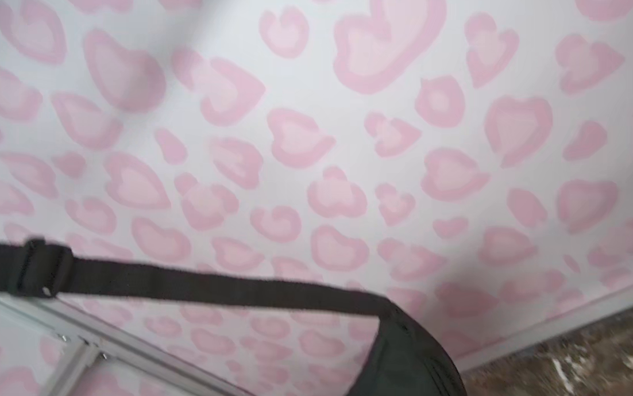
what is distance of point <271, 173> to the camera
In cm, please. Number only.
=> 40.8
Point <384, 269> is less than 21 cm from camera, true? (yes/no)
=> no
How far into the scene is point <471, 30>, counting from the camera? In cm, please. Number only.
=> 29.2
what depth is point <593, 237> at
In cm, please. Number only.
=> 31.7
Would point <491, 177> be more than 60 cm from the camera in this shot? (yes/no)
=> no
